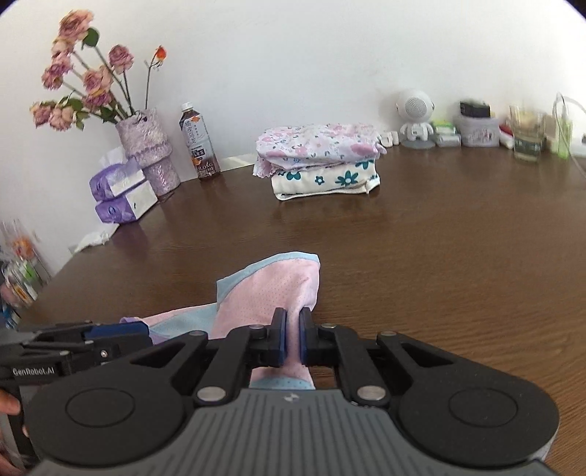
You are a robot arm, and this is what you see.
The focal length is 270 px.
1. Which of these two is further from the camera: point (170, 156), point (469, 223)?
Point (170, 156), by depth.
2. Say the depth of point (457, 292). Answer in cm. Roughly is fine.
Somewhere near 21 cm.
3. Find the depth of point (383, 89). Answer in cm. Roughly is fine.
Around 54 cm.
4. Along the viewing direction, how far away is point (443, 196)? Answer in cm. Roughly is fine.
Roughly 35 cm.
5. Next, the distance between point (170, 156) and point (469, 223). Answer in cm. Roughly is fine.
Estimated: 74 cm.
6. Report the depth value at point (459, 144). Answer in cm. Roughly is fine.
That's 50 cm.
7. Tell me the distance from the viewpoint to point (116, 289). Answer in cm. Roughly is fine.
Point (116, 289) sits about 35 cm away.
